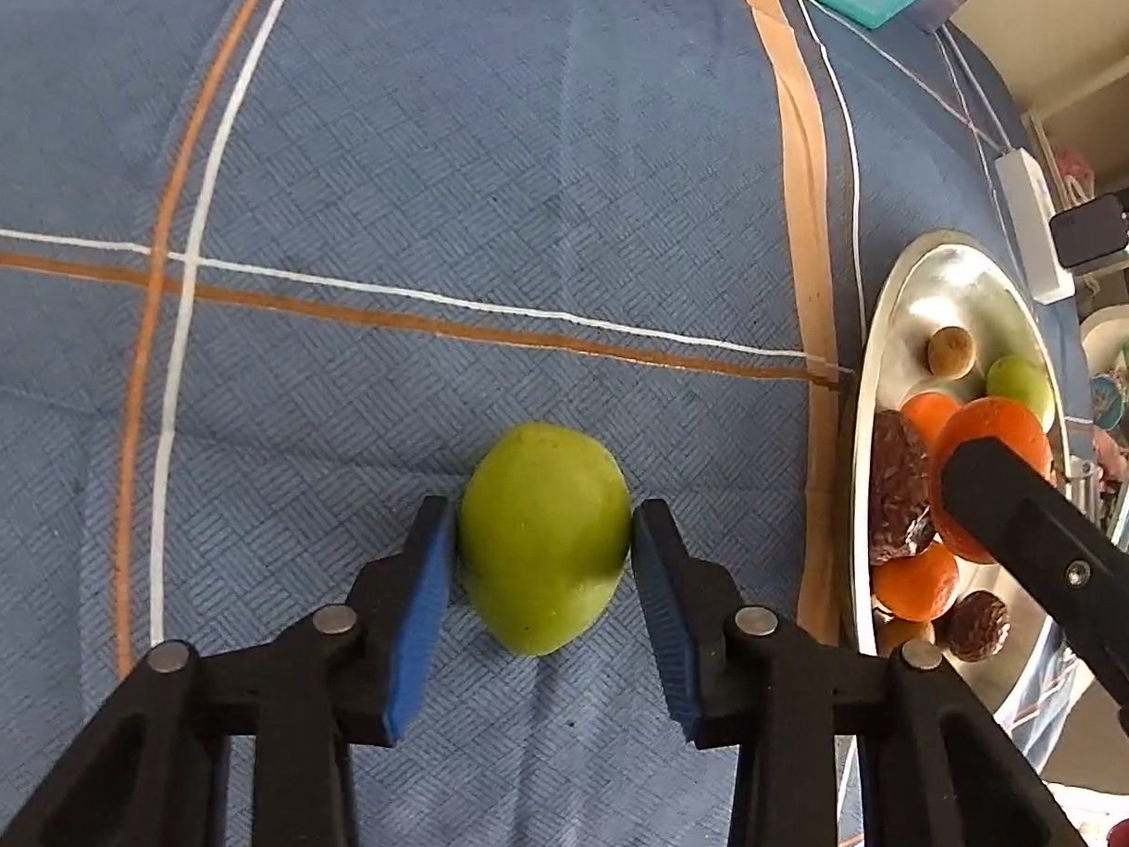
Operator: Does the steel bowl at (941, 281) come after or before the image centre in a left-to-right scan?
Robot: After.
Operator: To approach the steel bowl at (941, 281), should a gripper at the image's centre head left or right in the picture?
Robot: Right.
